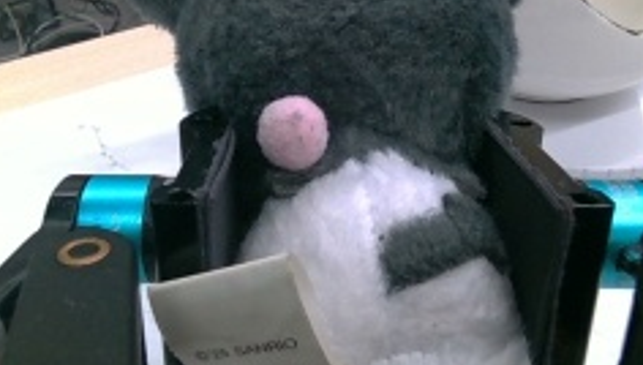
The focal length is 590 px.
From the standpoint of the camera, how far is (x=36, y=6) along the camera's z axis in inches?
57.38

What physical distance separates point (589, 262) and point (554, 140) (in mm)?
193

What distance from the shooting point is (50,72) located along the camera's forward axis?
33.4cm

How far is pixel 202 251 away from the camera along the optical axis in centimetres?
7.9

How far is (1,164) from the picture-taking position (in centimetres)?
26.7

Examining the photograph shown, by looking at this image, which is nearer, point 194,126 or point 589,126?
point 194,126

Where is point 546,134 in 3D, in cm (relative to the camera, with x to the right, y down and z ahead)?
(9.7, -2.1, 26.0)

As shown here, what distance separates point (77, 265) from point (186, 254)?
0.017 meters

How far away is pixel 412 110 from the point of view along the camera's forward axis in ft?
0.269

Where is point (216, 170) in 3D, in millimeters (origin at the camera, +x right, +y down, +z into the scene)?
(-15, -2, 82)

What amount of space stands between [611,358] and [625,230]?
144 mm

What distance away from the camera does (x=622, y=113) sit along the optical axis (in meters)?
0.270

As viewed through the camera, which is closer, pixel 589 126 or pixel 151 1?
pixel 151 1

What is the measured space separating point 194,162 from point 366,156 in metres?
0.024

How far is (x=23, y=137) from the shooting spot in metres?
0.280

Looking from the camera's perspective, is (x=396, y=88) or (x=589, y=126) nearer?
(x=396, y=88)

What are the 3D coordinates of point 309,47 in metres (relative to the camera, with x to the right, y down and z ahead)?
(-0.002, -0.018, 0.078)

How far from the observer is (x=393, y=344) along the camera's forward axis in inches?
3.05

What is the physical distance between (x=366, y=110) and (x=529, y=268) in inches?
1.18

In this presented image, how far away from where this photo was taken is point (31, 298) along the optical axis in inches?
2.41

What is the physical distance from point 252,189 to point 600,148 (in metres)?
0.209
